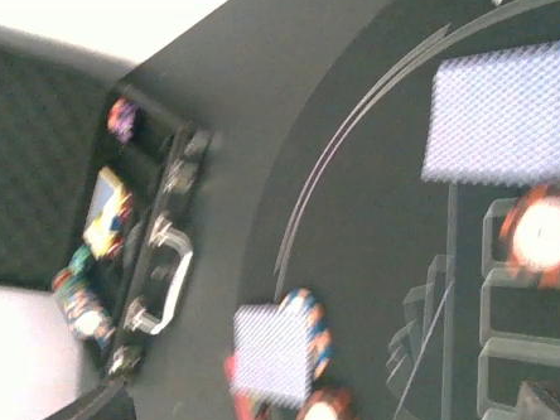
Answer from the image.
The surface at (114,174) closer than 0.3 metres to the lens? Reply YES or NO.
NO
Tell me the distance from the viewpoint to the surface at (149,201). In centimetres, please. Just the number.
48.6
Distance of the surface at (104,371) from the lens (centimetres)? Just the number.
52.8
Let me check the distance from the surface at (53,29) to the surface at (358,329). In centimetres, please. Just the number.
47.1
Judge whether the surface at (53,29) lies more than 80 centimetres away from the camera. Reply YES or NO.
NO
